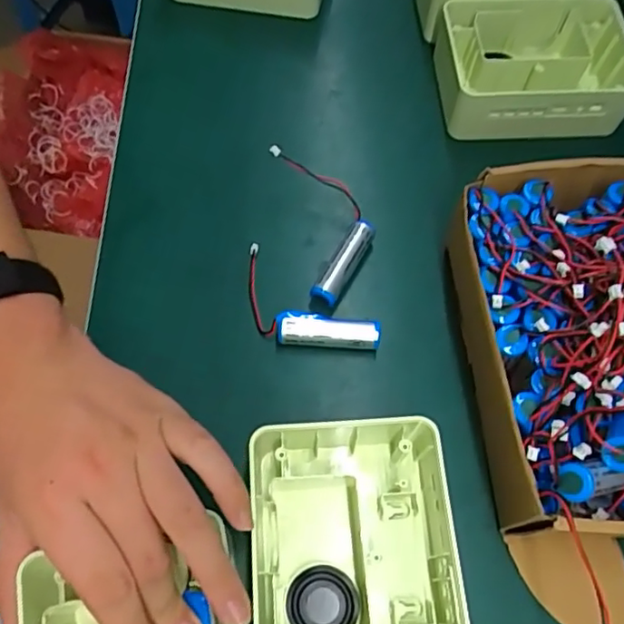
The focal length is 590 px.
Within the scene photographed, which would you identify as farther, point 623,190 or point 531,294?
point 623,190

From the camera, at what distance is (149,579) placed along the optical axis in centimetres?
27.2

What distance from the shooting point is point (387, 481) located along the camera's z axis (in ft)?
1.19

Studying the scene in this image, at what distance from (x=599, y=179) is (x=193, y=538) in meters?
0.32

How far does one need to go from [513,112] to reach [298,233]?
18.7 centimetres

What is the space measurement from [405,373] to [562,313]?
4.31 inches

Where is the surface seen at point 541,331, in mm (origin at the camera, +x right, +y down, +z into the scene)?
(123, 11, 319)

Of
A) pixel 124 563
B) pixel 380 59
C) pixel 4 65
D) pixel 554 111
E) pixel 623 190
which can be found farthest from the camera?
pixel 4 65

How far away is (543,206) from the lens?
366mm

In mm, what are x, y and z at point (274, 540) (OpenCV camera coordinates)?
(-22, 131, 336)

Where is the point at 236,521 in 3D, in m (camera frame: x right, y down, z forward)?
(-0.037, 0.101, 0.284)

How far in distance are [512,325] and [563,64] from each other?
26.5 cm

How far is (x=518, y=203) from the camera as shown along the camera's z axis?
1.193ft

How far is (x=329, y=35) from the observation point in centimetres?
54.0

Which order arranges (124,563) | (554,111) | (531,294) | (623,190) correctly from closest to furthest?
1. (124,563)
2. (531,294)
3. (623,190)
4. (554,111)

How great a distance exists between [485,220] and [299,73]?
0.28 m

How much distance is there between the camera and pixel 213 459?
28.1 cm

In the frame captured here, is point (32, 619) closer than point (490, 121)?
Yes

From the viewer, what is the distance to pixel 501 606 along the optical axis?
0.33 meters

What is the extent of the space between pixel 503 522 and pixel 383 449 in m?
0.08

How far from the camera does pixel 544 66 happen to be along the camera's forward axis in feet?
1.54

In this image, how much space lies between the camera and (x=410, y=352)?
0.41m

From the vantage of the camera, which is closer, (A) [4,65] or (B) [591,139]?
(B) [591,139]
